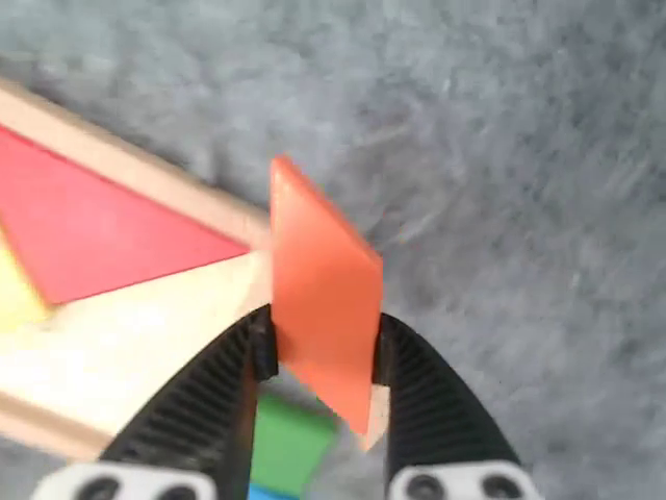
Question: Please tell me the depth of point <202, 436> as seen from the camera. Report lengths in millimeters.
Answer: 83 mm

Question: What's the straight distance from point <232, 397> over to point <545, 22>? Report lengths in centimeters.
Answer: 12.8 cm

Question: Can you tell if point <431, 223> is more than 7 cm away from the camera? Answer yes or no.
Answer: yes

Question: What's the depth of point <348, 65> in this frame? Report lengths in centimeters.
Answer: 13.7 cm

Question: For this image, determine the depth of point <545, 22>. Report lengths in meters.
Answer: 0.133 m

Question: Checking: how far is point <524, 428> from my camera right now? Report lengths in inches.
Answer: 7.2 in

